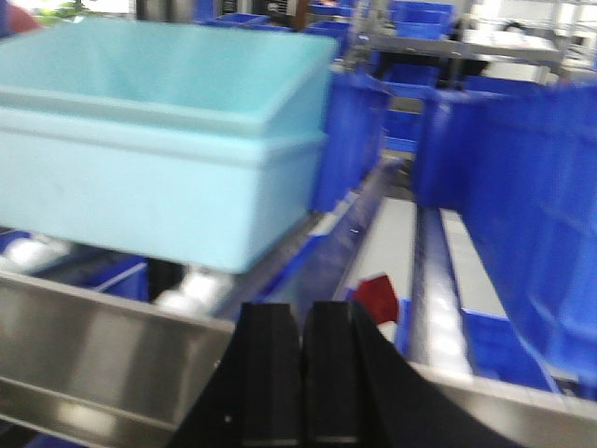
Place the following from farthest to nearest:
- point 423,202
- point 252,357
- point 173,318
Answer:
point 423,202 > point 173,318 > point 252,357

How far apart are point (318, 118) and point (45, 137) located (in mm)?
267

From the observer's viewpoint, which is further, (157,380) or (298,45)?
(298,45)

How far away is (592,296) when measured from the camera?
0.250m

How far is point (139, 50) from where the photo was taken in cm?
53.4

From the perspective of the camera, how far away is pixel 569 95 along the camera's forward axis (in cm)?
29.0

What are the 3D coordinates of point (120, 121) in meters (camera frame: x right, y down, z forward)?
(-0.128, -0.063, 0.336)

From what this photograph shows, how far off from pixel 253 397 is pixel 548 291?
25.4cm

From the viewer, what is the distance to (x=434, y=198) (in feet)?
2.281

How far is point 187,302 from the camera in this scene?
1.043 ft

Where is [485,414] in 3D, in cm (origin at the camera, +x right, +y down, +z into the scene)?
(8.3, 9.1, 20.5)

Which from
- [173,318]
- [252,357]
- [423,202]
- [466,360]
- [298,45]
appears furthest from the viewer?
[423,202]

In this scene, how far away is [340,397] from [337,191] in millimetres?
494

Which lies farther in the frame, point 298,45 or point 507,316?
point 298,45

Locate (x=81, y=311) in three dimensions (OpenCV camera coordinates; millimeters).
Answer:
(-117, 56, 250)

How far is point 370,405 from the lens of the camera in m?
0.076

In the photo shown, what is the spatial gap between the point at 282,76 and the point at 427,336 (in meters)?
0.316

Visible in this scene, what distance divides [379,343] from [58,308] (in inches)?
8.83

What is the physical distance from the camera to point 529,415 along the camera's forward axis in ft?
0.665

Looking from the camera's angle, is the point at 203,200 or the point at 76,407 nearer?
the point at 76,407

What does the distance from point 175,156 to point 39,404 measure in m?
0.177

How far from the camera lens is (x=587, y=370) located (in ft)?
0.848

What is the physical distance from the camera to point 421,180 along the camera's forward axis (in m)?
0.701
